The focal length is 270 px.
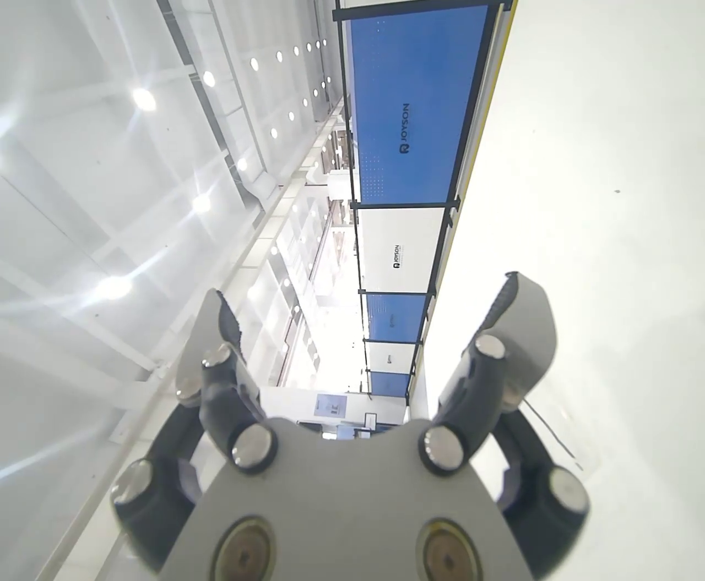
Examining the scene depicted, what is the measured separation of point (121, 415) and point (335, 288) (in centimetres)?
582.5

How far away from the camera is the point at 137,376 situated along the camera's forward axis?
5.166 meters

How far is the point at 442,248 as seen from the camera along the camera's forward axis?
2821 mm

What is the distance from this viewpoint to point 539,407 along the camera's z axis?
24.7 cm

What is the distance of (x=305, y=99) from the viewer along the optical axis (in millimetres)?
10036

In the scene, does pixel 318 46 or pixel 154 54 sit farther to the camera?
pixel 318 46

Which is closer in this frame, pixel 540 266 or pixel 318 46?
pixel 540 266

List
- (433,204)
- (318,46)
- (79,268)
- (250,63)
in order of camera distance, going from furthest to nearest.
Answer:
(318,46), (250,63), (79,268), (433,204)

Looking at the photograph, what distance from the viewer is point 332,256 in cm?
873.3

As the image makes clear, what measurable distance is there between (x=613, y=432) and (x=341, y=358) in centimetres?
725.0

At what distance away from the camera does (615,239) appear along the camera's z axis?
0.547 ft

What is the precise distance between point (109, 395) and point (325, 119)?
11897mm

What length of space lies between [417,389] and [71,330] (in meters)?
6.077

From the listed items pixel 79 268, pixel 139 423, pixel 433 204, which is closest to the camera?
pixel 433 204

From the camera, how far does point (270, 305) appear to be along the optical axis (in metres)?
7.782

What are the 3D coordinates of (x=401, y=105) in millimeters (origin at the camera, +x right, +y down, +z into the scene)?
(354, -1368, 1970)

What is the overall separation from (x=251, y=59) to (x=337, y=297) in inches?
318.80

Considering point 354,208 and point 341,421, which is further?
point 341,421

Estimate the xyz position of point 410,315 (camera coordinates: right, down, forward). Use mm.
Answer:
(782, 540, 3581)

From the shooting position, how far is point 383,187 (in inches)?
95.70

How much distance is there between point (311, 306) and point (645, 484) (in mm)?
8390

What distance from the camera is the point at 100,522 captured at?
3999 mm

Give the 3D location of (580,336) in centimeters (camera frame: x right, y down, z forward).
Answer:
(17.7, 4.7, 19.7)
